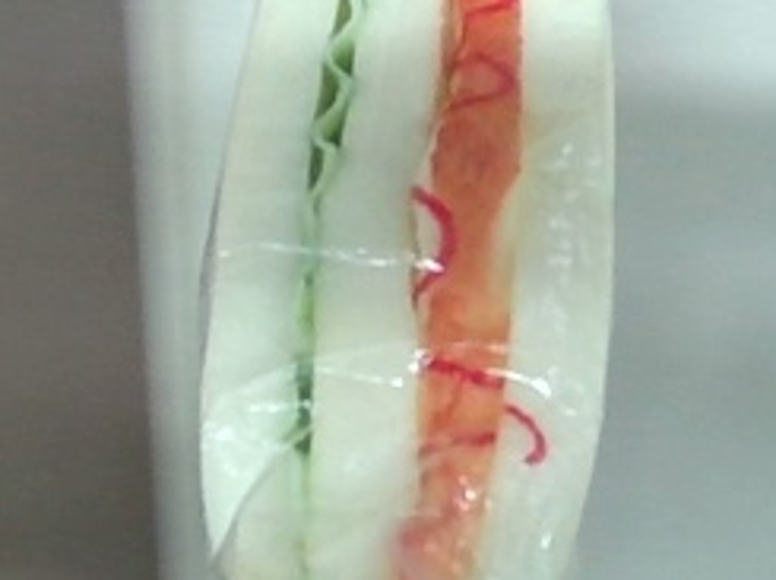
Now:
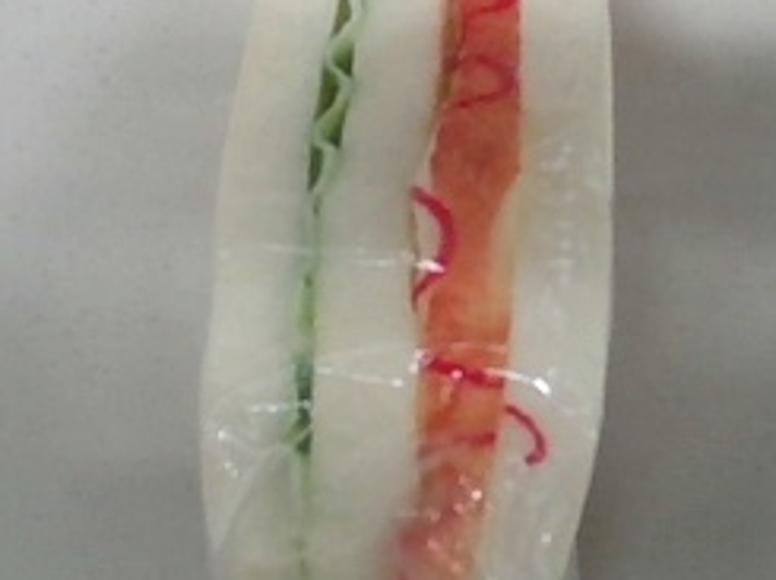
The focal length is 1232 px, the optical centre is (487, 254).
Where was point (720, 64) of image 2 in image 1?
out of view
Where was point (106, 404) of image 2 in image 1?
[644, 325]
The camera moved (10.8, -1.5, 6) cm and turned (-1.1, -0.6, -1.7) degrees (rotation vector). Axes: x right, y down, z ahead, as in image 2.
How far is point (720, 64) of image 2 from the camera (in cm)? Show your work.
Match in image 1: out of view, so can't triangulate
Depth ≈ 20.2 cm
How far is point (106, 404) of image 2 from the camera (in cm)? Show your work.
Match in image 1: (644, 325)
Lens distortion: small
With the camera's turn undone = (644, 325) rotated by (1.1, 0.6, 1.7) degrees = (655, 306)
Shift in x = 655 - 106 = 549 px
Pixels from centre = 655 - 487 = 168 px
Depth = (focal length × move right - pixels from centre × move ahead) / shift = (1232 × 10.8 - 168 × 6) / 549 = (13305.6 - 1008) / 549 = 12297.6 / 549 = 22.4 cm
